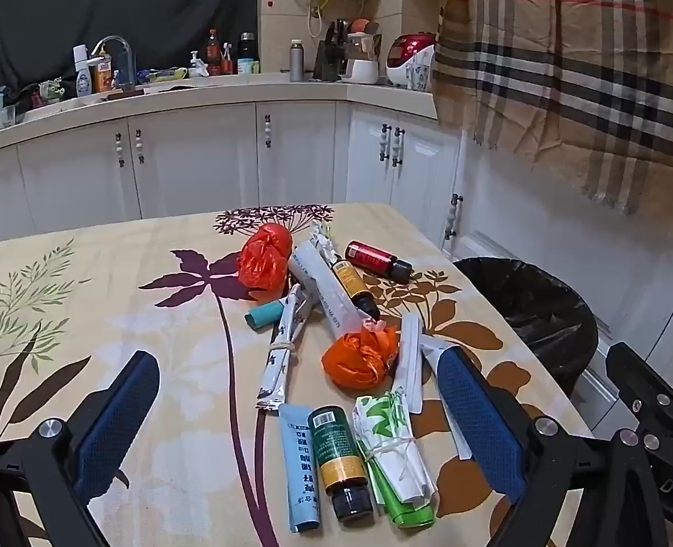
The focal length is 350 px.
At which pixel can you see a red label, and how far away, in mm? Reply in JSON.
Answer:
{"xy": [377, 261], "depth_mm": 348}

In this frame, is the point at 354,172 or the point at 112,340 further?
the point at 354,172

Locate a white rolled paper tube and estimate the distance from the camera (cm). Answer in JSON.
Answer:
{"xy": [323, 290], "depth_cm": 26.5}

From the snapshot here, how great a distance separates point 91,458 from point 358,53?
1.516 meters

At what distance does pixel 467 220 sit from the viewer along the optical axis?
76.8 centimetres

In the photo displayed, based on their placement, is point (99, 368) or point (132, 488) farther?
point (99, 368)

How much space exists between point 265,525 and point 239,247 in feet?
1.009

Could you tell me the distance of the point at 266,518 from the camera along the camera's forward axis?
148mm

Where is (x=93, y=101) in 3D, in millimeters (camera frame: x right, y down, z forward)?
(-1062, -765, 1108)

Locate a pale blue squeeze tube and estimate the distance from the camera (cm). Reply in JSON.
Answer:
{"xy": [302, 469], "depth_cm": 16.5}

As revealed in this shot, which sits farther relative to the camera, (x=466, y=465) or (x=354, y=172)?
(x=354, y=172)

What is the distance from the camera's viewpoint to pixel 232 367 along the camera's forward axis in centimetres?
24.1

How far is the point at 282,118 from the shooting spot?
3.575ft

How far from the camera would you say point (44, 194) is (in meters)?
0.837

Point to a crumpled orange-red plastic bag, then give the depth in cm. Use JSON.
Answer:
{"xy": [263, 256], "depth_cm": 30.9}

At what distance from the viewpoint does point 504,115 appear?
53.0 cm

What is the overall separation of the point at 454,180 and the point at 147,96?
3.028 ft

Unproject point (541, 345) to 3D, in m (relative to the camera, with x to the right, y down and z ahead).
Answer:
(0.327, 0.114, 0.468)

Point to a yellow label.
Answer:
[353, 287]

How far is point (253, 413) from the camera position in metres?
0.208

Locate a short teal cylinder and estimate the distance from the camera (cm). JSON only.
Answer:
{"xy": [265, 317], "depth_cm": 27.5}

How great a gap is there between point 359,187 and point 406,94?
18.06 inches

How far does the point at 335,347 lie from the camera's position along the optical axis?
223 millimetres
